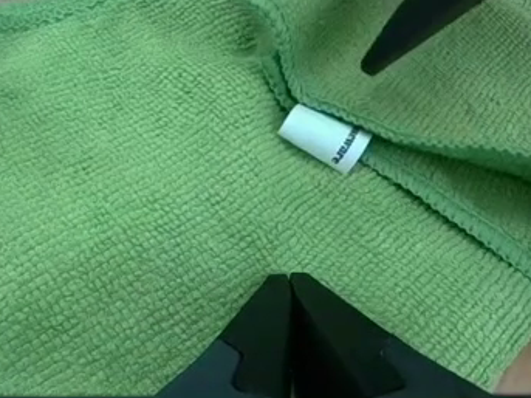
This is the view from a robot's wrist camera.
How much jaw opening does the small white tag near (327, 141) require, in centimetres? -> 1.1 centimetres wide.
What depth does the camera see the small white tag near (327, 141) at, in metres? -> The camera is 0.126 metres from the small white tag near (327, 141).
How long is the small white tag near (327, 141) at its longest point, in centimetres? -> Approximately 2.2 centimetres.
